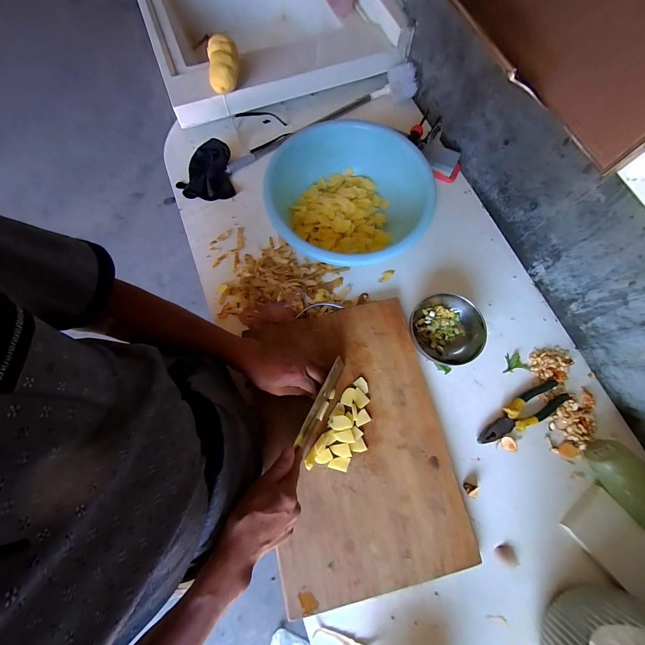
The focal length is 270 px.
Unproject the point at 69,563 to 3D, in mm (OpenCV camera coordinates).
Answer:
(-163, 156, 176)

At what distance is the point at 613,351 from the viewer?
0.510m

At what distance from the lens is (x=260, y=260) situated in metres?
0.622

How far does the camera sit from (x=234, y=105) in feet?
2.218

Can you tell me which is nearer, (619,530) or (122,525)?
(122,525)

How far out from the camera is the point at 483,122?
595 mm

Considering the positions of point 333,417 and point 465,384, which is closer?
point 333,417

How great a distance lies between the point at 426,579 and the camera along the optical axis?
17.65 inches

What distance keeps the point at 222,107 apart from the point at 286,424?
75.5 cm

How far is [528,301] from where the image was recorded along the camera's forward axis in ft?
1.973

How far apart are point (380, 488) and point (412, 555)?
0.110 m

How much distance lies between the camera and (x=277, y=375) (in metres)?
0.440

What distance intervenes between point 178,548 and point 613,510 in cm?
70.2

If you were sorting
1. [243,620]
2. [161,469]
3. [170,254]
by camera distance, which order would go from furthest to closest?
[170,254], [243,620], [161,469]

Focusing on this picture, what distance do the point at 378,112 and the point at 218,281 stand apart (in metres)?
0.653

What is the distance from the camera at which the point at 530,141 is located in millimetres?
520

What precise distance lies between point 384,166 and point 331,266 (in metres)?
0.265

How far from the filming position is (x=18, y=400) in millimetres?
173

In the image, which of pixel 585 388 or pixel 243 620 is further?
pixel 243 620

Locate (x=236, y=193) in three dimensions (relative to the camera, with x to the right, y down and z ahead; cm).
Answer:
(-21.1, -31.8, 67.0)

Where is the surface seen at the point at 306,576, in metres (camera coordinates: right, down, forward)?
(-0.026, 0.421, 0.451)

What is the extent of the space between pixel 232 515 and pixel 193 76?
0.938 meters

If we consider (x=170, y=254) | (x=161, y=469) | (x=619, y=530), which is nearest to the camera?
(x=161, y=469)
